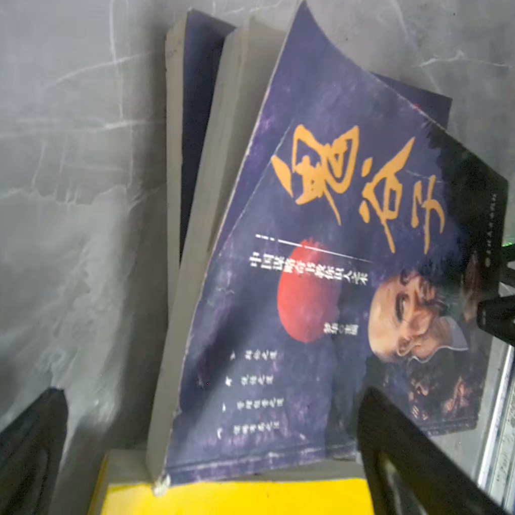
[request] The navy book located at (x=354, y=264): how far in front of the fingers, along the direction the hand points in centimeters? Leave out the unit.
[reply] 6.0
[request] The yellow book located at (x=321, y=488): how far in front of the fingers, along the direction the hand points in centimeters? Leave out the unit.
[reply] 2.1
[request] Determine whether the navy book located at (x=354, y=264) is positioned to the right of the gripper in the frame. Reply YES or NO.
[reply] YES
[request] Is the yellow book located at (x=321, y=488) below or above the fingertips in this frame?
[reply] below
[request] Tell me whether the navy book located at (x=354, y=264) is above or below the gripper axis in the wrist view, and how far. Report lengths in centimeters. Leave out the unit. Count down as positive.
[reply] -0.3
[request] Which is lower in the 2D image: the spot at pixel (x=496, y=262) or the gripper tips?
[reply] the gripper tips
